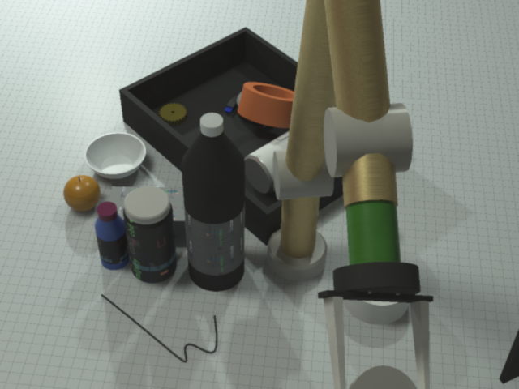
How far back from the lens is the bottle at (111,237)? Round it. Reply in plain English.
The distance from the camera to the bottle at (111,237) is 1.3 m.
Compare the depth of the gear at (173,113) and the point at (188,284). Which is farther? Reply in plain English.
Between the point at (188,284) and the gear at (173,113), the one that lies farther from the camera is the gear at (173,113).
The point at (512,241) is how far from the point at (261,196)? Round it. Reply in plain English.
The segment joining the point at (261,196) and the point at (512,241) has a length of 0.4 m.
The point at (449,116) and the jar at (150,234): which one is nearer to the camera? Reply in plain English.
Of the point at (449,116) and the jar at (150,234), the camera is closer to the jar at (150,234).
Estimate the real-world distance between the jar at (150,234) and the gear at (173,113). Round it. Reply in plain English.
A straight line from the jar at (150,234) to the gear at (173,113) would be 0.4 m long.
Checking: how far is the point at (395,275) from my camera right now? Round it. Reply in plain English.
From where the picture was taken, the point at (395,275) is about 0.8 m away.
